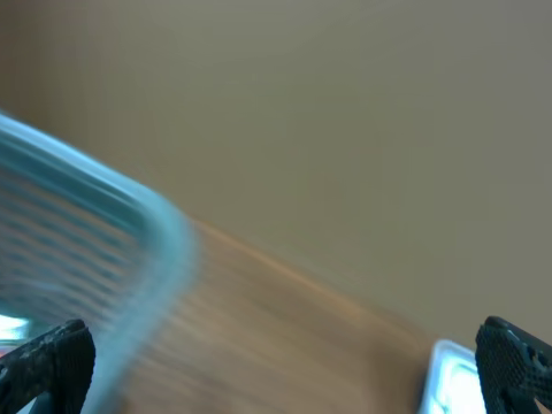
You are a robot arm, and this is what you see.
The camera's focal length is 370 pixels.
### What distance is the spot at pixel (468, 386) from the camera at (mm)? Roughly is fine.
494

### The spot at pixel (133, 326) or the spot at pixel (445, 322): which one is farther away from the camera?
spot at pixel (445, 322)

### Along the viewing direction, how far away is the spot at pixel (358, 163) (mm)? Roughly is fine.
508

### Could you estimate how far the spot at pixel (375, 174) is from the camera (mm)? Roughly is fine.
508

### Along the viewing direction, how far away is the spot at pixel (289, 135) (mm)? Roughly is fine.
520

### How far off is the spot at pixel (190, 93) from whoever took this picture (mm)? Roughly is fine.
537

### Measure the straight-line distance from the spot at pixel (375, 174) to the spot at pixel (358, 163). Use mm. Roughly is fine.
28

